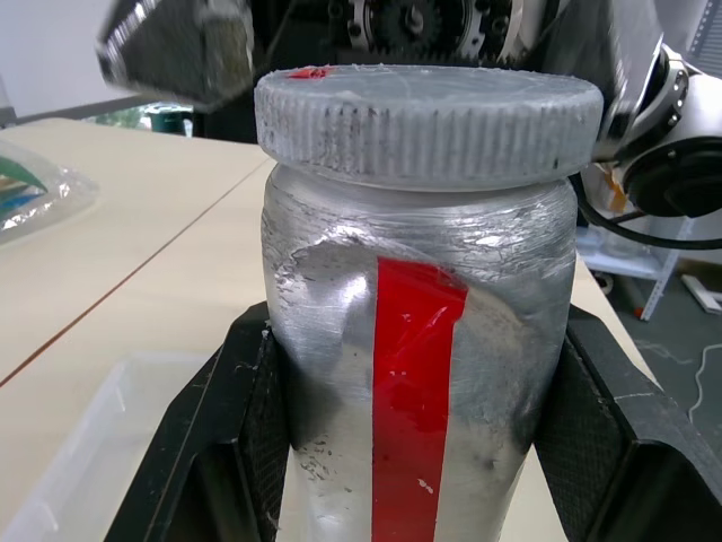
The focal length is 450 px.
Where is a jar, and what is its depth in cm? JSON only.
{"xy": [417, 374], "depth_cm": 6.2}
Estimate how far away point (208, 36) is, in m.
0.072
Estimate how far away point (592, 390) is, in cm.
6.2
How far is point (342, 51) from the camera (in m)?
0.115
